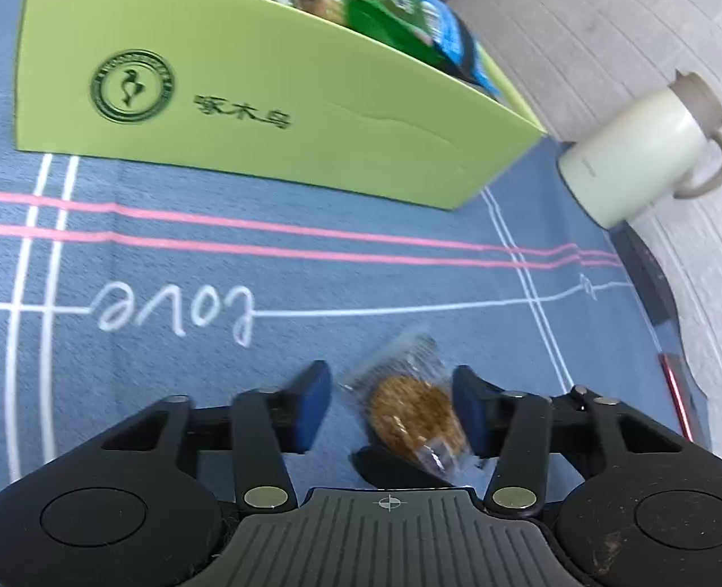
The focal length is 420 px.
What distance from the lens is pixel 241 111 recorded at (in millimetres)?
167

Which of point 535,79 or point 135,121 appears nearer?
point 135,121

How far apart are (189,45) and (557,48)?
32.35 inches

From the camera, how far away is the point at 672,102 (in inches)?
15.93

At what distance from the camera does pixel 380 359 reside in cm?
19.8

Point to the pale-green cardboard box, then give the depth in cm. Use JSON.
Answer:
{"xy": [251, 108], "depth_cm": 16.8}

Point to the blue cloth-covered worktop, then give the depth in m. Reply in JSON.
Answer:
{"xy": [330, 283], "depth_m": 0.206}

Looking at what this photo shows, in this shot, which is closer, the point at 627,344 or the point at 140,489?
the point at 140,489

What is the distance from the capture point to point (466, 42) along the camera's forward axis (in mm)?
210

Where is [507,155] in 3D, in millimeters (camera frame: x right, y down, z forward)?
(95, -90, 254)

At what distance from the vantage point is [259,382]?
16.0 cm

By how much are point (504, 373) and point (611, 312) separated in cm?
24.7

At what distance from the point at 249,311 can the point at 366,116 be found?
4.21 inches

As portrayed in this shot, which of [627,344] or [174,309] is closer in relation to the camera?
[174,309]

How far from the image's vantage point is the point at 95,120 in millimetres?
141

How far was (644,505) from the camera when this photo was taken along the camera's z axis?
51 mm

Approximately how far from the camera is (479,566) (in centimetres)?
4.8

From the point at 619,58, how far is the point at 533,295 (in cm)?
59.6

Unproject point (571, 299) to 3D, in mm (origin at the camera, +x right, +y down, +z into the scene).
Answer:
(194, 6, 356)
